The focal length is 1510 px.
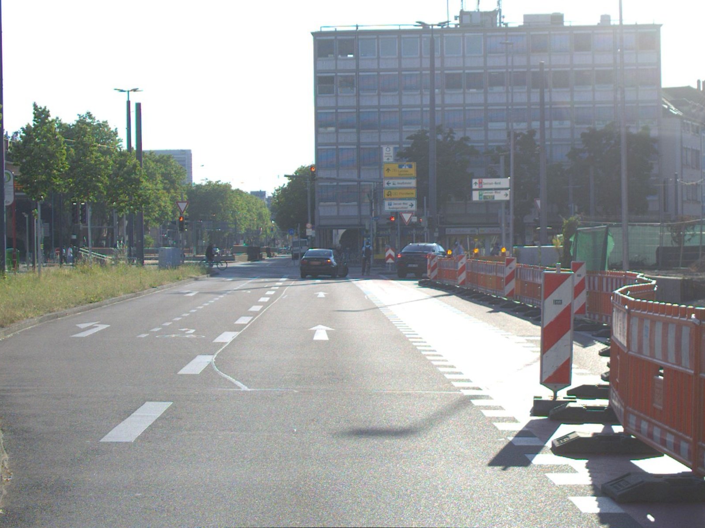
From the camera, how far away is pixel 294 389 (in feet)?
53.2

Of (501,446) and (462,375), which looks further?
(462,375)

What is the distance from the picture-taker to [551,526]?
8.35 m

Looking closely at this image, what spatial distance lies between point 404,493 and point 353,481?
23.9 inches

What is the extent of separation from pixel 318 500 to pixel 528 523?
1.32 metres

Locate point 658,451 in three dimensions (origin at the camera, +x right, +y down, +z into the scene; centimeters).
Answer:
(207, 126, 1023)

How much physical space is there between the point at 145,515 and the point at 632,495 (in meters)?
2.87

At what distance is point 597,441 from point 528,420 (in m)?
2.48

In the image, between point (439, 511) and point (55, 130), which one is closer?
point (439, 511)

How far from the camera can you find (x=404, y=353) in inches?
860

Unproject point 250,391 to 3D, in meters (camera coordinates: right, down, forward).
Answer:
(-1.07, 1.33, 15.84)

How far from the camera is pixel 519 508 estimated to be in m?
8.98

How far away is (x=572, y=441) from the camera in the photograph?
12041mm

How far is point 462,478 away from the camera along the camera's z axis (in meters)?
10.1

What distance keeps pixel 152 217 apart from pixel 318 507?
6504cm

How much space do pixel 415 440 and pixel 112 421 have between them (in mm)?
2780

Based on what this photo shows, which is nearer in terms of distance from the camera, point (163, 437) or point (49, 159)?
point (163, 437)

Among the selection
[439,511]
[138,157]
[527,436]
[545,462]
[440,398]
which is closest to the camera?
[439,511]

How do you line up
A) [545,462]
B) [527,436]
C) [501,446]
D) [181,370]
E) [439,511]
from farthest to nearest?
[181,370], [527,436], [501,446], [545,462], [439,511]

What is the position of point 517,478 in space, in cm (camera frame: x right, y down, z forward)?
(110, 143, 1010)

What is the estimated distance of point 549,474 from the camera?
33.7ft

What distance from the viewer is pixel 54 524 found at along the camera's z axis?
823cm

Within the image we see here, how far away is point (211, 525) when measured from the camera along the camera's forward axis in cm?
828
